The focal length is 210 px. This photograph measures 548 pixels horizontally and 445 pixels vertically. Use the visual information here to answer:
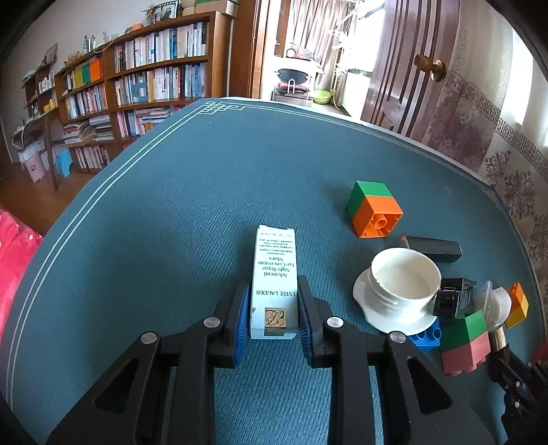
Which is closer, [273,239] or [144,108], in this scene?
[273,239]

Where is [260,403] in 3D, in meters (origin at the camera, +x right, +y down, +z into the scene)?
(-0.006, 0.094, 0.084)

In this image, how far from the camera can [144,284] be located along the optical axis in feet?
0.399

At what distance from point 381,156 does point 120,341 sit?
363 millimetres

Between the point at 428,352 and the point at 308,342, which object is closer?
the point at 308,342

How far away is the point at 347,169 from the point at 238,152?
12.9cm

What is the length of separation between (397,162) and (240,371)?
32.7 cm

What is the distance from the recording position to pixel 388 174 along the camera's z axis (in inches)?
9.49

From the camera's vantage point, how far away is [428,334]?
9.2 cm

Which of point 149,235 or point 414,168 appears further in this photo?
point 414,168

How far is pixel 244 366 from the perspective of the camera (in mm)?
98

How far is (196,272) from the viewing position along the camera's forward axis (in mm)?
134

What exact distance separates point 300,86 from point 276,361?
3123mm

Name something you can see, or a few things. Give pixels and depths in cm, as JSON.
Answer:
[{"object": "saucer", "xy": [400, 325], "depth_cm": 9.5}, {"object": "teal table mat", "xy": [171, 212], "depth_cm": 16.5}, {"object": "green-orange block", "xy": [373, 208], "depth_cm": 14.4}, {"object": "black case", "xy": [435, 248], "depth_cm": 14.3}]

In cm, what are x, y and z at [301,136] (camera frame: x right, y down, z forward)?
(4.4, -13.1, 27.6)

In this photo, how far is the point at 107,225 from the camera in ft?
0.489

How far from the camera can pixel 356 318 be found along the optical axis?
12.1 cm

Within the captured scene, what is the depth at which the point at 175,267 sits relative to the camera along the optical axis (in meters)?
0.134
